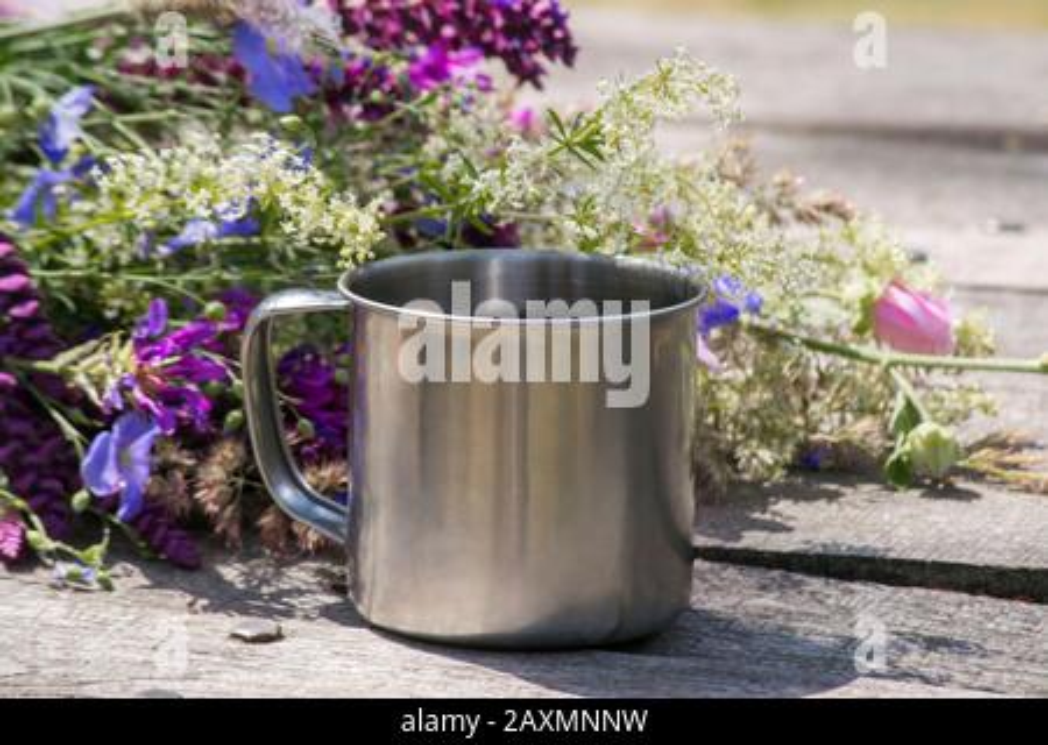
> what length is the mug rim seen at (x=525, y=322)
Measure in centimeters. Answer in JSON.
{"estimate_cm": 8.0}
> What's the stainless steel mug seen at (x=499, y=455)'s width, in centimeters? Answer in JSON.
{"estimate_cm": 9.1}
